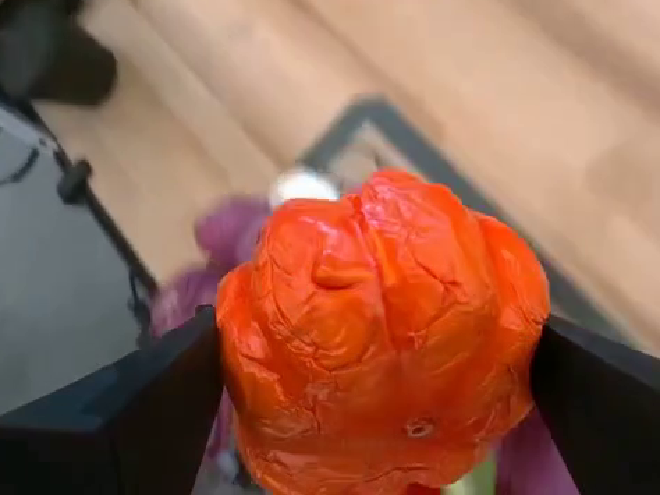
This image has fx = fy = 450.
- distance from camera to the orange-red crinkled toy pepper (inches): 3.2
